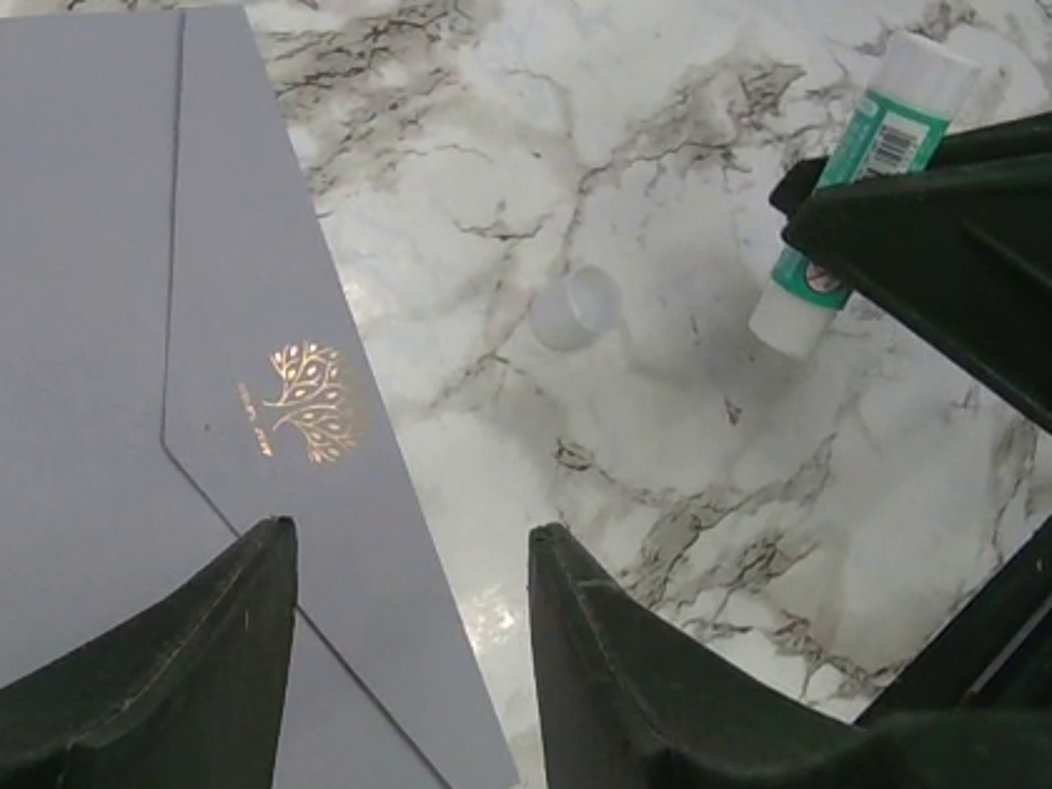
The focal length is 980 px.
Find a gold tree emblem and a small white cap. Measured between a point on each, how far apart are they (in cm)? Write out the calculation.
Gold tree emblem: pixel (314, 399), depth ≈ 25.1 cm
Small white cap: pixel (787, 321), depth ≈ 23.5 cm
Gap across the image ≈ 11.7 cm
Depth gap = 25.1 - 23.5 = 1.6 cm
Straight-line distance = √(gap across the image² + depth gap²) = √(11.7² + 1.6²) = 11.8 cm
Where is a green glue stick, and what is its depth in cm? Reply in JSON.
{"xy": [923, 83], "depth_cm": 20.4}
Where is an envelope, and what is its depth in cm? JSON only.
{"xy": [91, 274], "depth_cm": 23.1}
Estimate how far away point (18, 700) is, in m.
0.082
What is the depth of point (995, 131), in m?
0.228
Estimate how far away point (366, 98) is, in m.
0.280
